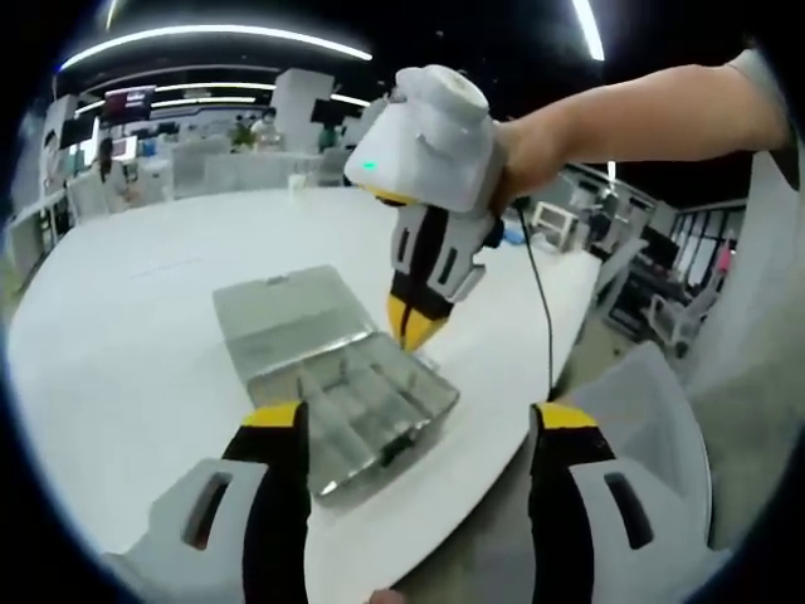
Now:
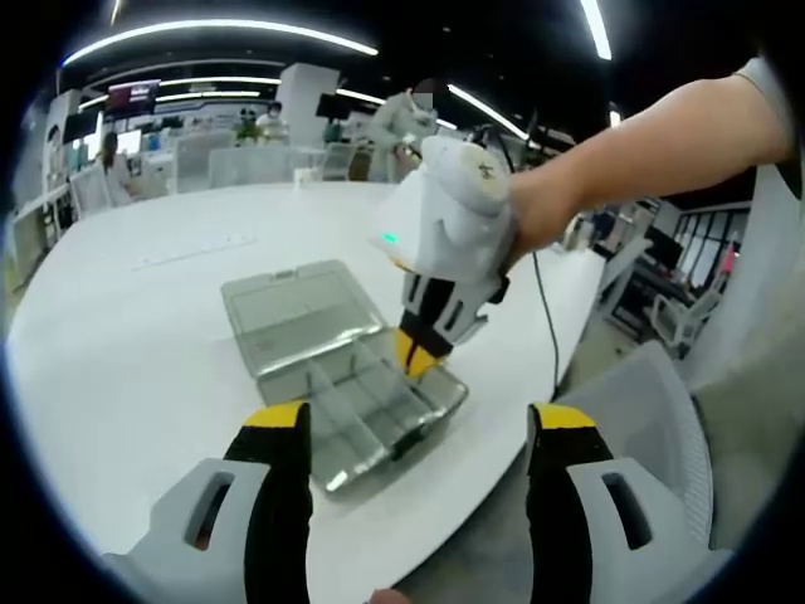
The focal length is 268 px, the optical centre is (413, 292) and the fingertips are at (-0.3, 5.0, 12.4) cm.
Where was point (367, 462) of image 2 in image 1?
[358, 467]
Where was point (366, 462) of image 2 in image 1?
[357, 467]
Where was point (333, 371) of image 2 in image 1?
[324, 377]
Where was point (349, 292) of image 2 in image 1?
[339, 298]
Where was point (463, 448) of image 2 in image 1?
[454, 454]
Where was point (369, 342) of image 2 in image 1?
[359, 347]
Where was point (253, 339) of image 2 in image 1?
[244, 344]
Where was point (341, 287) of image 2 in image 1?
[332, 293]
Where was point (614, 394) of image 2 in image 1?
[612, 395]
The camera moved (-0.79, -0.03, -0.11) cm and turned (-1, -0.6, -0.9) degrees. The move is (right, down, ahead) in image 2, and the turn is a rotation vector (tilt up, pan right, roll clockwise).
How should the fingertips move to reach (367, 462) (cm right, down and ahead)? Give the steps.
Match in image 1: (358, 467)
Lens distortion: too large to triangulate
Estimated depth ≈ 16.1 cm
Right of the camera ≈ -3.3 cm
Down from the camera ≈ 12.1 cm
From the fingertips = (right, down, depth) - fingertips = (-3.3, 12.1, 16.1) - (-0.3, 5.0, 12.4) = (-3.0, 7.1, 3.7) cm
Between the fingers? no
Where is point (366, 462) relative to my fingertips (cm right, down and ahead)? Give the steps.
Match in image 1: (357, 467)
Lens distortion: too large to triangulate
Estimated depth ≈ 16.1 cm
Right of the camera ≈ -3.4 cm
Down from the camera ≈ 12.1 cm
From the fingertips = (right, down, depth) - fingertips = (-3.4, 12.1, 16.1) - (-0.3, 5.0, 12.4) = (-3.1, 7.1, 3.7) cm
Between the fingers? no
